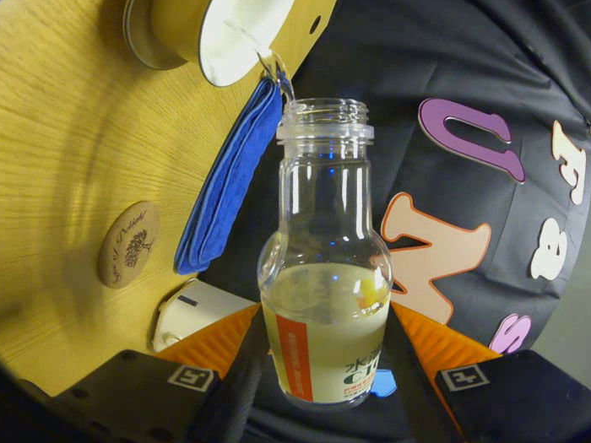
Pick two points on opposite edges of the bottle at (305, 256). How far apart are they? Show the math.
True size ≈ 5.3 cm
Endpoints: (258, 262), (385, 246)
Size in pixels = √((385 − 258)² + (262 − 246)²) = 128 px
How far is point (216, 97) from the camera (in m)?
0.287
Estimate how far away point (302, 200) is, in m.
0.099
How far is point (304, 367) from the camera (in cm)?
9.6
